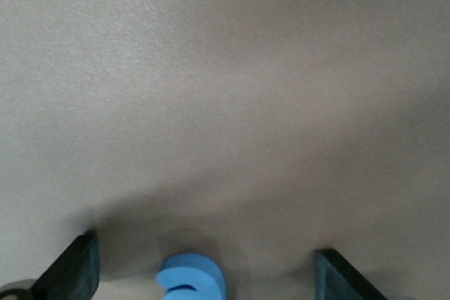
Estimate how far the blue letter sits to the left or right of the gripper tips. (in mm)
Left: 4 mm
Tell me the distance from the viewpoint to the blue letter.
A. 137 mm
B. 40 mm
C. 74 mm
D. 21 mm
A
